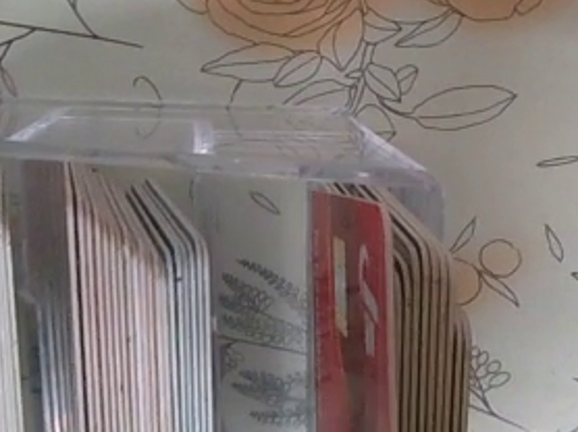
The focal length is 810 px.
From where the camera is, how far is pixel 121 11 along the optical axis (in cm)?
17.4

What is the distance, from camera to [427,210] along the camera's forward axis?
0.163 metres

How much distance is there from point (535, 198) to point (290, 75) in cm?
5.6

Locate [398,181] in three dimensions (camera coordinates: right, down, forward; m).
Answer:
(0.022, -0.007, 0.163)

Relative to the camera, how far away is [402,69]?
0.162m

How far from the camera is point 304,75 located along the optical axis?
16.7cm

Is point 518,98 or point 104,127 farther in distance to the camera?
point 104,127

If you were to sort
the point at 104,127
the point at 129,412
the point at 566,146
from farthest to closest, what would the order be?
the point at 104,127, the point at 566,146, the point at 129,412

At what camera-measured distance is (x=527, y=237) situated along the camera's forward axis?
0.533 ft

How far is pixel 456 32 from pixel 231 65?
4.7 centimetres

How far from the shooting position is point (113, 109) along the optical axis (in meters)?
0.180

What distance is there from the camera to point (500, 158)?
16.1cm

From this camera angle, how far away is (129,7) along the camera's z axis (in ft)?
0.570

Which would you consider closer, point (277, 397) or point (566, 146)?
point (566, 146)

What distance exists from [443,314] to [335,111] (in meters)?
0.093

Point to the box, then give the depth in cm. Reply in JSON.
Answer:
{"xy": [142, 138], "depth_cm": 17.5}

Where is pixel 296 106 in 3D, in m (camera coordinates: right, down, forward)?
(0.002, -0.023, 0.169)
